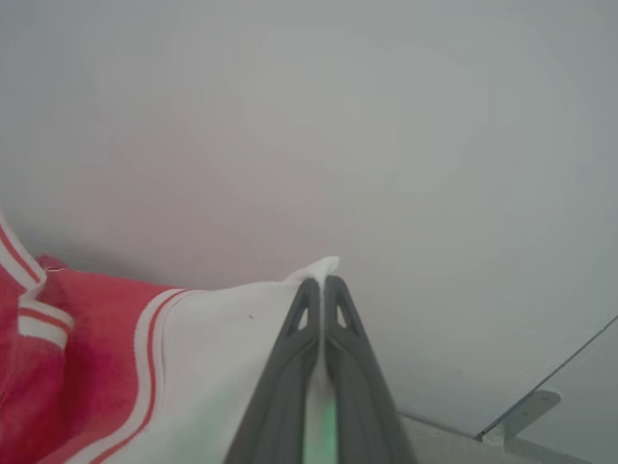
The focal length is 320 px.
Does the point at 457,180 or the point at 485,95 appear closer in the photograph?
the point at 485,95

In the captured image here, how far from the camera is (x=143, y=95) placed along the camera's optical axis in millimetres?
304

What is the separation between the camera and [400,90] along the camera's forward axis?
0.869ft

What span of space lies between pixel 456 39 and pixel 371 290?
0.856 feet

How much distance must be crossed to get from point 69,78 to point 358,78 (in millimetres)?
280

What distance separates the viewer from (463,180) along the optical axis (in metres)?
0.294

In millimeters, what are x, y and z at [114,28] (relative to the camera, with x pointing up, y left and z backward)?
(181, 172, -277)

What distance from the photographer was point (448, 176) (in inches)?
11.58

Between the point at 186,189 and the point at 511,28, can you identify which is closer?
the point at 511,28

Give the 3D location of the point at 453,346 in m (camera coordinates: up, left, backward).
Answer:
(-0.145, -0.183, -0.398)

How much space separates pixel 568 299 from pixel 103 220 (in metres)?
0.547

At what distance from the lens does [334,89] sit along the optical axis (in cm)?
27.3

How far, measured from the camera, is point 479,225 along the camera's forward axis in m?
0.312

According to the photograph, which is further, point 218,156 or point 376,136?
point 218,156

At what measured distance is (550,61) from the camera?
0.238 m

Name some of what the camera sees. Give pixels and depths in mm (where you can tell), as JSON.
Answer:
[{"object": "garment", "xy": [96, 335]}, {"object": "metal bracket", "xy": [522, 412], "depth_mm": 423}]

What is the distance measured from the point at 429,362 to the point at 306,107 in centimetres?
35.6

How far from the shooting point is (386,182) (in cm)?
30.7
